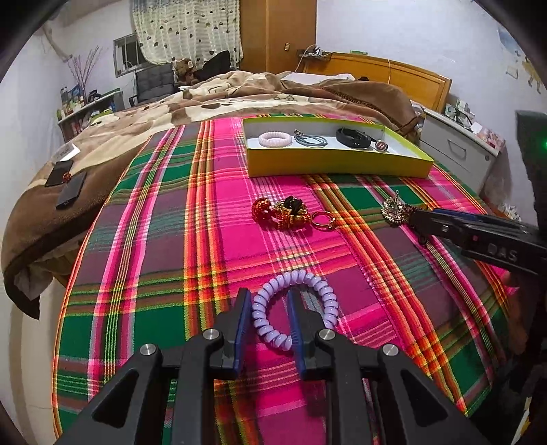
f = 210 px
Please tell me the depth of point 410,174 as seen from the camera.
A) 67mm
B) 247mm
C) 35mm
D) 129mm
B) 247mm
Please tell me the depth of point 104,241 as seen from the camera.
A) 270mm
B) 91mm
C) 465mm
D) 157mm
D) 157mm
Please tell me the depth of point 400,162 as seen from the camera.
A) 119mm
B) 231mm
B) 231mm
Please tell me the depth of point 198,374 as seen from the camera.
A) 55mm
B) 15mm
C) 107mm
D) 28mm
A) 55mm
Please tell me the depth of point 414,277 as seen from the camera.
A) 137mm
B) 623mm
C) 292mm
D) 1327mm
A) 137mm
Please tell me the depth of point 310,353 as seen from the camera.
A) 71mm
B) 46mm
A) 71mm
